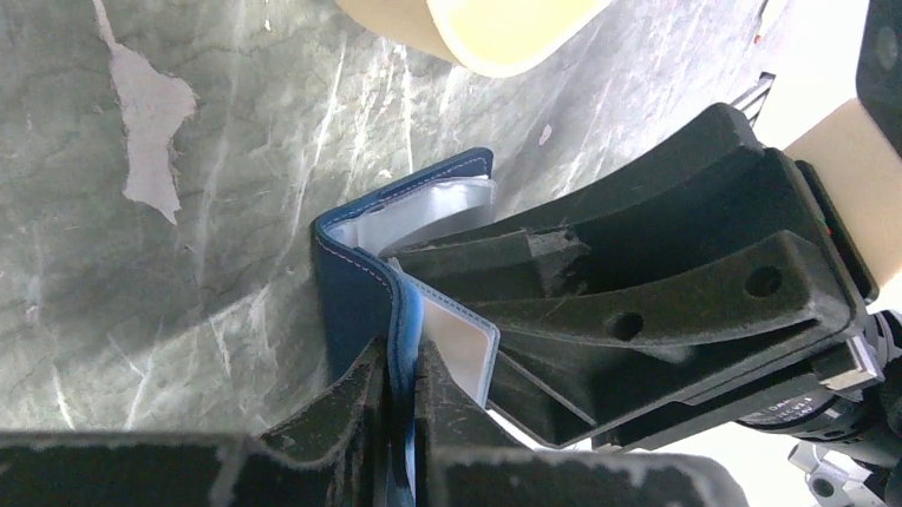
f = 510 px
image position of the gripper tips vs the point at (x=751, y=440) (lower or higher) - higher
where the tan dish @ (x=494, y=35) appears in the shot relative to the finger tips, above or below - above
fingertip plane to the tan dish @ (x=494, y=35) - 44 millimeters
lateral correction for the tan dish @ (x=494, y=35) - right
